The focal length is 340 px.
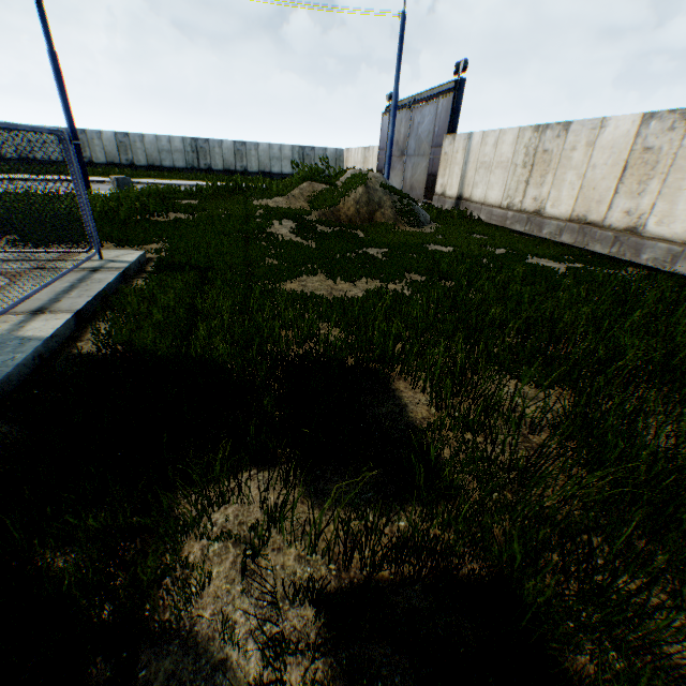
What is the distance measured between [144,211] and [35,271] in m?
5.74

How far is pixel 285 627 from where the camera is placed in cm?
177

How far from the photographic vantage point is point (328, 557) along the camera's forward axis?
6.67 feet

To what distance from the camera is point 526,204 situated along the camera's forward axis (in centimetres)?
1326

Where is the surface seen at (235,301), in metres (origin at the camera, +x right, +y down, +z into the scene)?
(-1.65, -0.63, 5.25)

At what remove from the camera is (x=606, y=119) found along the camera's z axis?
10.1 m

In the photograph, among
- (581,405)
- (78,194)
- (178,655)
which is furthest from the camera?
(78,194)

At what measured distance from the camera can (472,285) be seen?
6668mm

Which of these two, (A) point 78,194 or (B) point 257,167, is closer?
(A) point 78,194

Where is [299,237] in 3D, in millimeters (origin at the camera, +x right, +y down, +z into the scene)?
(-1161, -2823, 9172)

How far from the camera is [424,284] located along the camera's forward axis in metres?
6.72

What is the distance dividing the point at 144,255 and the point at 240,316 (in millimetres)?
4267

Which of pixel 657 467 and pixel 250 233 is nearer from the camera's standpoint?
pixel 657 467

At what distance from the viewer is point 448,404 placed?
321 cm

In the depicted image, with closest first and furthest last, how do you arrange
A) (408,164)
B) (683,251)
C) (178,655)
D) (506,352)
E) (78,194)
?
1. (178,655)
2. (506,352)
3. (78,194)
4. (683,251)
5. (408,164)

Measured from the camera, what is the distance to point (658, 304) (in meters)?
5.51

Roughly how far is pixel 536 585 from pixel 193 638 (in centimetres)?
174

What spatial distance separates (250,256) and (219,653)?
22.2ft

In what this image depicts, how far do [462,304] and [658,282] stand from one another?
5.23 meters

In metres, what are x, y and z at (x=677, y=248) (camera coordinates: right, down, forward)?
(8.37, -2.37, 8.57)

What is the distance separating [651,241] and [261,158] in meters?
36.9

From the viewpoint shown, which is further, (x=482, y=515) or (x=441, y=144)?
(x=441, y=144)

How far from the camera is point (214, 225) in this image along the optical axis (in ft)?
31.8
